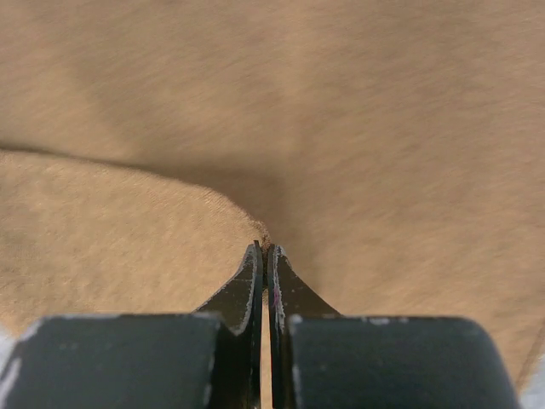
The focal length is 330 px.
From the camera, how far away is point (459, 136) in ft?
0.660

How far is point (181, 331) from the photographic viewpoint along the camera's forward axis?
0.108 feet

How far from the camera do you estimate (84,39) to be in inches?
6.65

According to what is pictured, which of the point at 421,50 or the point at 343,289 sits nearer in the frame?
the point at 421,50

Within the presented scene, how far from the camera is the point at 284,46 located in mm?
179

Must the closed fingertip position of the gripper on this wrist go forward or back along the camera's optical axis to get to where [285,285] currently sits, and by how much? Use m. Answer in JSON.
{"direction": "back", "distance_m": 0.053}

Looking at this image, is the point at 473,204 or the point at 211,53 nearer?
the point at 211,53

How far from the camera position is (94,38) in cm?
16.9

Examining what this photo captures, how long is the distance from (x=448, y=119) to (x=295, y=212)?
0.351 feet

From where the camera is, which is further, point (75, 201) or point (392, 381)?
point (75, 201)

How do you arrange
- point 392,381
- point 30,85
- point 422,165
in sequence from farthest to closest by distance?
1. point 422,165
2. point 30,85
3. point 392,381

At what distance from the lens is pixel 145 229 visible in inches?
7.72

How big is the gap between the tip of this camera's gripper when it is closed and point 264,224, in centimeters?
5.6

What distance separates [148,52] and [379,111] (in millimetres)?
131

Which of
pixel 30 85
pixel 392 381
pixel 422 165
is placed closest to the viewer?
pixel 392 381

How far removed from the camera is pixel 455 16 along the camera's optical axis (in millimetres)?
182

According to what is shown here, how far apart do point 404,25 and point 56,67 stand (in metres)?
0.187

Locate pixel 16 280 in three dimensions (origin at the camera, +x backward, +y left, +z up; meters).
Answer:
(-0.197, 0.152, -0.045)

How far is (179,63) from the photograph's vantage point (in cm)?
17.6

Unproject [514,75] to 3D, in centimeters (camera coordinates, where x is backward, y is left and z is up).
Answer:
(-19.4, -14.4, 7.7)

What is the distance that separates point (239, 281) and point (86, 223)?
0.137 metres

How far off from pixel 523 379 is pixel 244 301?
29.2 centimetres

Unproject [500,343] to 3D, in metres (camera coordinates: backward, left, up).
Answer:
(-0.248, -0.173, -0.104)

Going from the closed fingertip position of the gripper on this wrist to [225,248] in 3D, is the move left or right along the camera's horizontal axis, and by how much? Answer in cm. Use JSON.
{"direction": "left", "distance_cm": 2.5}

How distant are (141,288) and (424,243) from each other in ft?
0.603

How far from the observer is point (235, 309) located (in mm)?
79

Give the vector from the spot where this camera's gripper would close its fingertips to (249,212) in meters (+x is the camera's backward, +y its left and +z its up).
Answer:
(-0.052, 0.011, 0.016)
